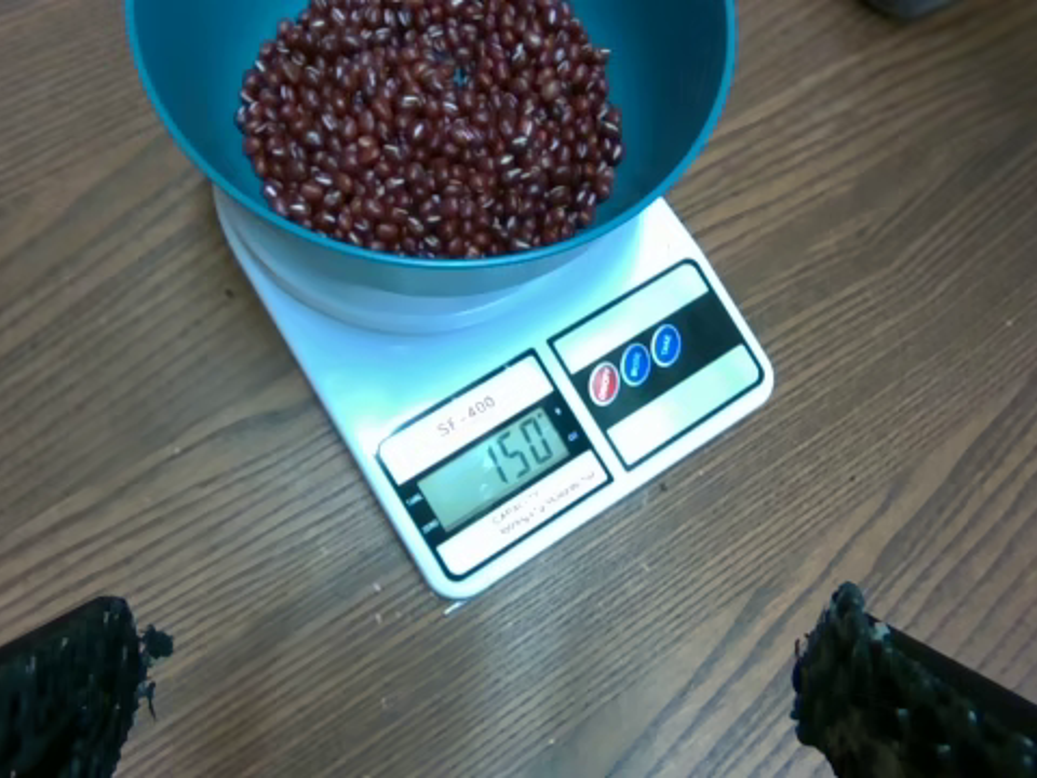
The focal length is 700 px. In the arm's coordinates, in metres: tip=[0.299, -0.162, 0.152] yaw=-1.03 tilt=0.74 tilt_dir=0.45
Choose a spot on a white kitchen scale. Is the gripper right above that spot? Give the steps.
White kitchen scale: at (519, 398)
Going straight down, the gripper lands at: (442, 612)
Error right in the image ≈ 0.025 m
Error up in the image ≈ 0.074 m
Image right, in the arm's axes = (cos(yaw), sin(yaw)) = (cos(-1.03), sin(-1.03)) = (0.515, -0.857)
Image up, in the arm's axes = (-sin(yaw), cos(yaw)) = (0.857, 0.515)
Move = error right × image right + error up × image up = 0.025 × (0.515, -0.857) + 0.074 × (0.857, 0.515) = (0.076, 0.017) m
New position = tip + move = (0.299, -0.162) + (0.076, 0.017) = (0.375, -0.145) m
Length of the move = √(0.076² + 0.017²) = 0.078 m
Lined up (within 0.02 m)? 0.078 ≥ 0.02, so no
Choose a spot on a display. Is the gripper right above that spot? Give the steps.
Display: at (519, 452)
Going straight down, the gripper lands at: (442, 612)
Error right in the image ≈ 0.024 m
Error up in the image ≈ 0.054 m
Image right, in the arm's axes = (cos(yaw), sin(yaw)) = (cos(-1.03), sin(-1.03)) = (0.515, -0.857)
Image up, in the arm's axes = (-sin(yaw), cos(yaw)) = (0.857, 0.515)
Move = error right × image right + error up × image up = 0.024 × (0.515, -0.857) + 0.054 × (0.857, 0.515) = (0.059, 0.007) m
New position = tip + move = (0.299, -0.162) + (0.059, 0.007) = (0.358, -0.155) m
Length of the move = √(0.059² + 0.007²) = 0.059 m
Lined up (within 0.02 m)? 0.059 ≥ 0.02, so no
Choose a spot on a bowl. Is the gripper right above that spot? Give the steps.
Bowl: at (197, 35)
Going straight down, the gripper lands at: (442, 612)
Error right in the image ≈ -0.083 m
Error up in the image ≈ 0.167 m
Image right, in the arm's axes = (cos(yaw), sin(yaw)) = (cos(-1.03), sin(-1.03)) = (0.515, -0.857)
Image up, in the arm's axes = (-sin(yaw), cos(yaw)) = (0.857, 0.515)
Move = error right × image right + error up × image up = -0.083 × (0.515, -0.857) + 0.167 × (0.857, 0.515) = (0.100, 0.157) m
New position = tip + move = (0.299, -0.162) + (0.100, 0.157) = (0.399, -0.005) m
Length of the move = √(0.100² + 0.157²) = 0.186 m
Lined up (within 0.02 m)? 0.186 ≥ 0.02, so no
